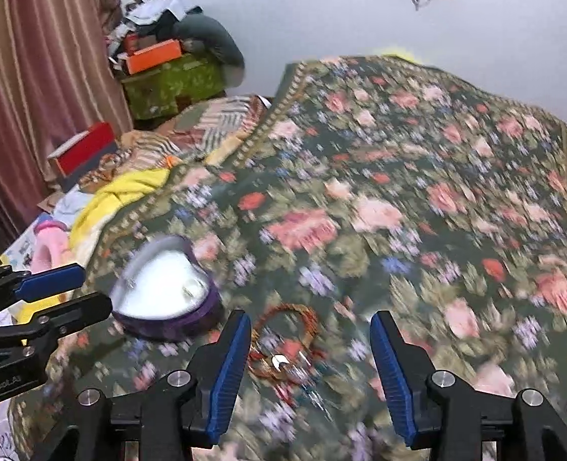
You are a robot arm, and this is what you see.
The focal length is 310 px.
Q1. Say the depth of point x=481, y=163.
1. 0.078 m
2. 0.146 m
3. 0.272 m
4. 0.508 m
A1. 4

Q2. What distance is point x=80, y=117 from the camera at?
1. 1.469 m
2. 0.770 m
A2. 1

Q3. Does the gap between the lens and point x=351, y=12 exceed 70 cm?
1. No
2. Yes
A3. 2

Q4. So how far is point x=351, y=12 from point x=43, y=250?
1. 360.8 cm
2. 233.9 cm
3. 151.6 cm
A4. 3

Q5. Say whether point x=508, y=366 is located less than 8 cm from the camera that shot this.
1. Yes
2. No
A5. 2

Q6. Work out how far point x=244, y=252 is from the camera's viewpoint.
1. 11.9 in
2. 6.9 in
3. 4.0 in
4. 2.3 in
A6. 1

